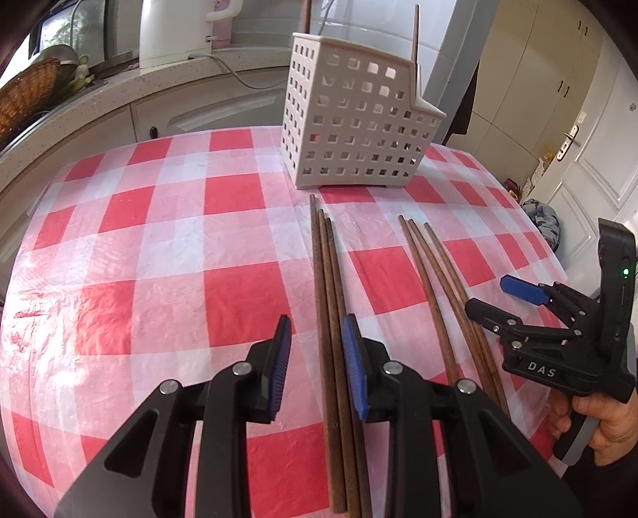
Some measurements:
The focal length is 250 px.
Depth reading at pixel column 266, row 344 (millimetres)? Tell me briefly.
94mm.
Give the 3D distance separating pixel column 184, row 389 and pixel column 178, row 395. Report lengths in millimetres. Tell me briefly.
Straight line: 6mm.
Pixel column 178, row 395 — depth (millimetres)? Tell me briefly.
Roughly 61mm from the viewpoint.
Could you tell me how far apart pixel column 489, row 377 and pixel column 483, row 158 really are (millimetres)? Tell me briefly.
Estimated: 2323mm.
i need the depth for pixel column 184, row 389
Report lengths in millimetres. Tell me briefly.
That's 67mm.
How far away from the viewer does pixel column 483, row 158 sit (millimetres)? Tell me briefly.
It's 1721mm away.
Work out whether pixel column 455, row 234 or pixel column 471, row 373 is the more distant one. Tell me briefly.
I'd go with pixel column 455, row 234.
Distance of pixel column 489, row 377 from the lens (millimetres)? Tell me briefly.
150mm from the camera.
